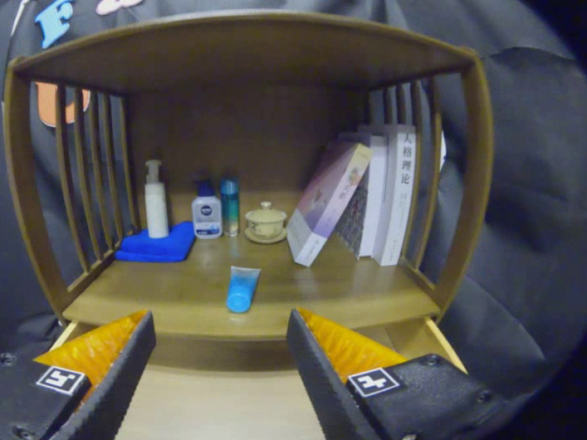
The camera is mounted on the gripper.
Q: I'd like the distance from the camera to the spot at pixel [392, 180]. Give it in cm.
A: 42.2cm.
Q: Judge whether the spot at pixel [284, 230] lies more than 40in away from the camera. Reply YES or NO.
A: NO.
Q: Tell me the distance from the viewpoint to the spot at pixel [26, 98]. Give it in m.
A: 0.152m.
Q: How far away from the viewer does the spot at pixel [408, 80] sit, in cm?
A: 36.8cm.
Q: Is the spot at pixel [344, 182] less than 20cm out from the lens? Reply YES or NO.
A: NO.
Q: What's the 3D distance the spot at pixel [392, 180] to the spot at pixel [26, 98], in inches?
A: 21.3in.
